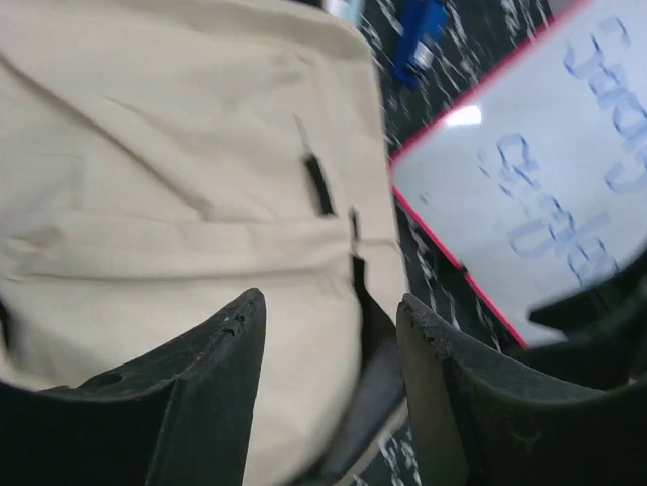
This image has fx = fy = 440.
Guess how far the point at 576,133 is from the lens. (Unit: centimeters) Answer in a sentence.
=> The distance between the lens and the point at 576,133 is 41.0 cm.
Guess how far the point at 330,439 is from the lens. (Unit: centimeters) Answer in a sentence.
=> The distance between the lens and the point at 330,439 is 30.7 cm.
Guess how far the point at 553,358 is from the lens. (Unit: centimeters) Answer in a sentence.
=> The distance between the lens and the point at 553,358 is 27.9 cm.
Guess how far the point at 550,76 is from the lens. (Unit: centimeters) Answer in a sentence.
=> The distance between the lens and the point at 550,76 is 40.0 cm.
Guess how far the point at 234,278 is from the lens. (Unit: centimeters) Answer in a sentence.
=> The distance between the lens and the point at 234,278 is 30.9 cm.
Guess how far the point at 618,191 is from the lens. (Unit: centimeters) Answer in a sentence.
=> The distance between the lens and the point at 618,191 is 41.8 cm.
